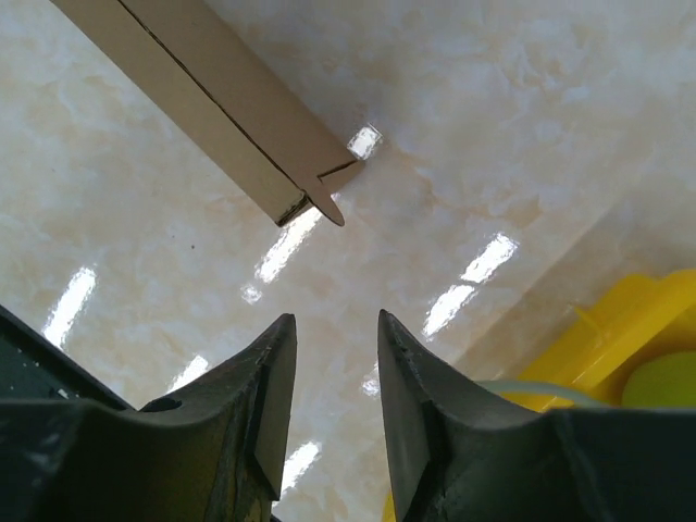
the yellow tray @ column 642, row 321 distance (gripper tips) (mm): 135
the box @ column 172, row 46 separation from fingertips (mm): 118
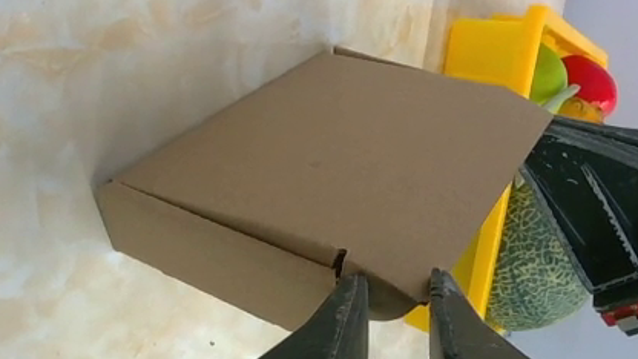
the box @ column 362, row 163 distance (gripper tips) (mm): 52
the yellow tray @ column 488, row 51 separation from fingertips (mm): 273
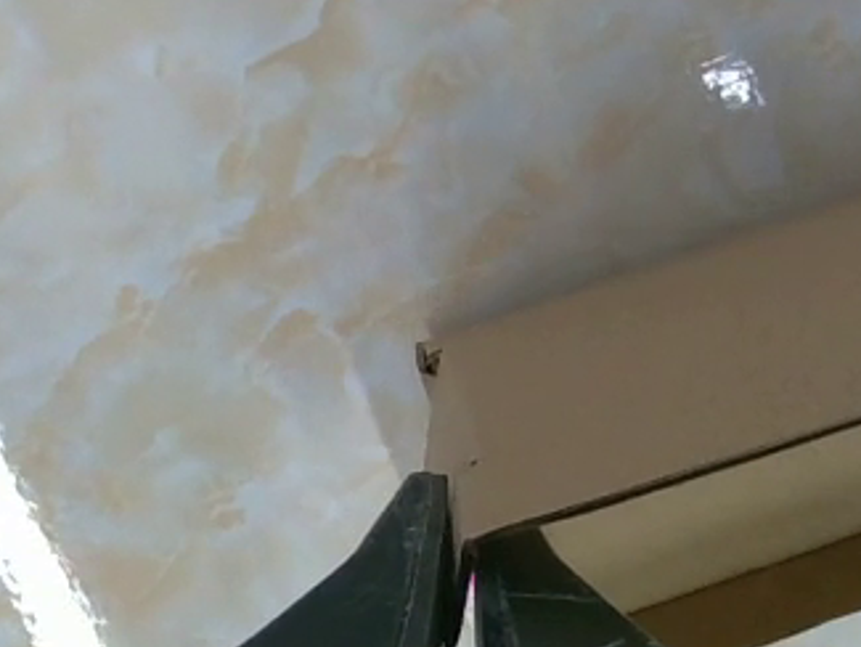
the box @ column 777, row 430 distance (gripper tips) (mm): 49
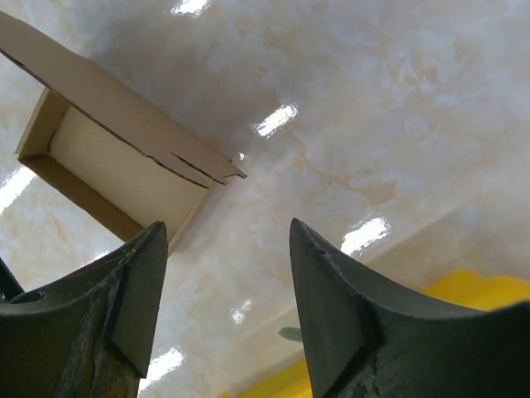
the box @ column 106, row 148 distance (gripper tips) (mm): 155
